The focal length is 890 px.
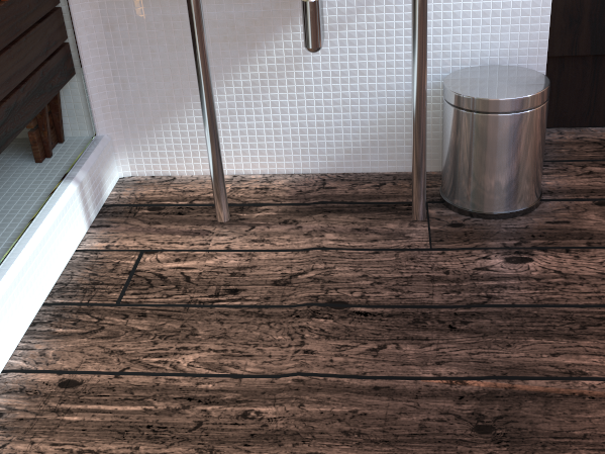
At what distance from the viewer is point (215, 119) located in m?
1.78

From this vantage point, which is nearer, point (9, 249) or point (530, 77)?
point (9, 249)

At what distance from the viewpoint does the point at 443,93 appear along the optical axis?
1880mm

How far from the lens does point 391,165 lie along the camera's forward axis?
2154mm

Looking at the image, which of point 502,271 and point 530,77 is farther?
point 530,77

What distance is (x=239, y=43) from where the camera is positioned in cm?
201

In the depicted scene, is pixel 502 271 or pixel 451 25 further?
pixel 451 25

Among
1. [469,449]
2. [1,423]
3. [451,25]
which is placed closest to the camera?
[469,449]

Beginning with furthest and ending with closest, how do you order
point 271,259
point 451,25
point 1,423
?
point 451,25
point 271,259
point 1,423

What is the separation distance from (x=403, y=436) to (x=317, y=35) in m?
0.77

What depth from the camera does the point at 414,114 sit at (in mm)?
1733

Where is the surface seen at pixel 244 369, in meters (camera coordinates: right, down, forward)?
(-0.10, 0.24, 1.52)

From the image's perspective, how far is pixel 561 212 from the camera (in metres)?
1.94

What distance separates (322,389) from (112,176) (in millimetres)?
939

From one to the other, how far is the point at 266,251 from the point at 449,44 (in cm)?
62

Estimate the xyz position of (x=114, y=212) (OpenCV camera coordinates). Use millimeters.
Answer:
(-435, -33, 2058)

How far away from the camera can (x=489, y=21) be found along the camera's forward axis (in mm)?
1944

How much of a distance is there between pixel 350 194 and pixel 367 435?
2.63 ft

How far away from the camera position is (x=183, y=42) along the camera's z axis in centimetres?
203

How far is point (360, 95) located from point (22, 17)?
2.52ft

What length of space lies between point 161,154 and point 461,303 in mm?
889

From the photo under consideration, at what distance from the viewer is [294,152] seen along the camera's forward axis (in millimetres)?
2156

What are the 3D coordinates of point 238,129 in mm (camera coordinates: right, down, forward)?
(-153, -233, 2136)
